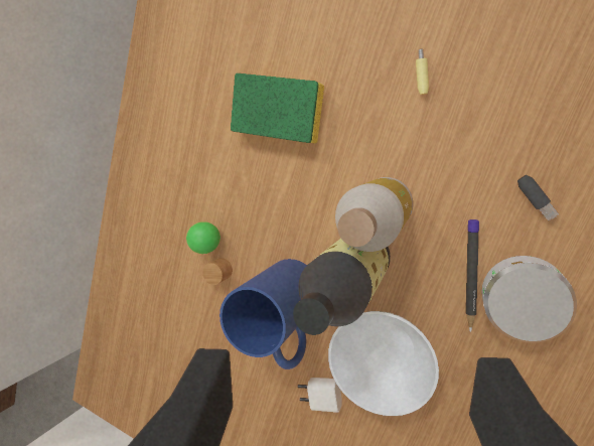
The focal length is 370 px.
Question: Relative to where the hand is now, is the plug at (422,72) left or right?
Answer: Looks like right.

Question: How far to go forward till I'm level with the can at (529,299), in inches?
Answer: 9.8 inches.

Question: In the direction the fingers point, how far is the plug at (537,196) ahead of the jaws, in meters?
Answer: That'd be 0.283 meters.

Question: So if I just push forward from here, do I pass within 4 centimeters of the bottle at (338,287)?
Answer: No

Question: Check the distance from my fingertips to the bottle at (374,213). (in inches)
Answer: approx 8.4 inches

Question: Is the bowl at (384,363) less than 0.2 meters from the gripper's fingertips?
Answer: No

